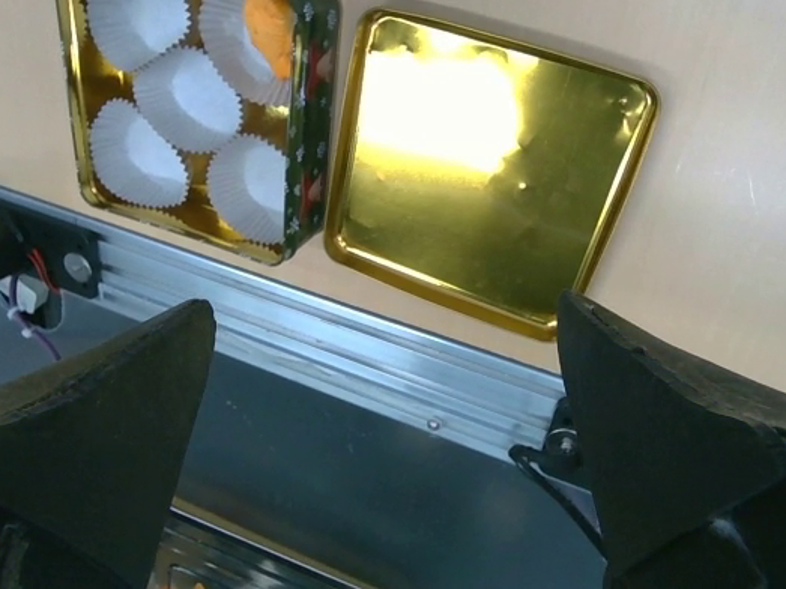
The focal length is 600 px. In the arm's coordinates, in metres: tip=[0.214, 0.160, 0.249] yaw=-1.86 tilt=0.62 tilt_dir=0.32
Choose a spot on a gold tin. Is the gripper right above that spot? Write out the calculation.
Gold tin: at (489, 149)
Spot straight below the gripper: (541, 131)
Error right in the image ≈ -0.030 m
Error up in the image ≈ -0.013 m
Image right, in the arm's axes = (cos(yaw), sin(yaw)) = (cos(-1.86), sin(-1.86)) = (-0.285, -0.958)
Image up, in the arm's axes = (-sin(yaw), cos(yaw)) = (0.958, -0.285)
Move = error right × image right + error up × image up = -0.030 × (-0.285, -0.958) + (-0.013) × (0.958, -0.285) = (-0.004, 0.032) m
Goal = tip + move = (0.214, 0.160) + (-0.004, 0.032) = (0.210, 0.192) m
Distance to move = √((-0.004)² + 0.032²) = 0.032 m
Lined up (within 0.02 m)? 0.032 ≥ 0.02, so no
